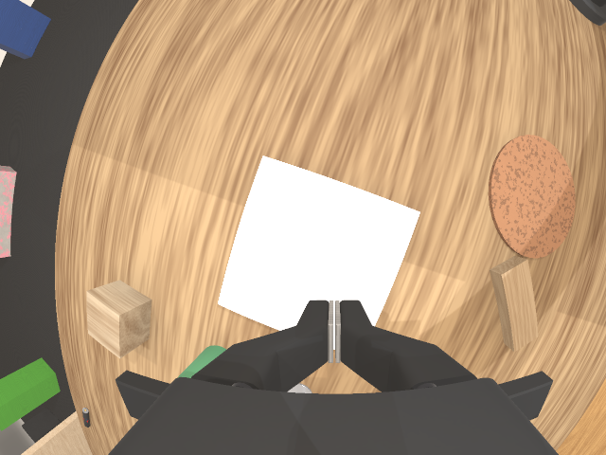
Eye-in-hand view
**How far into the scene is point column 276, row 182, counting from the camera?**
Around 161 millimetres

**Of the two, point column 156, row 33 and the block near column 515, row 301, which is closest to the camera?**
The block near column 515, row 301

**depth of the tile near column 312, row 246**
Around 160 millimetres

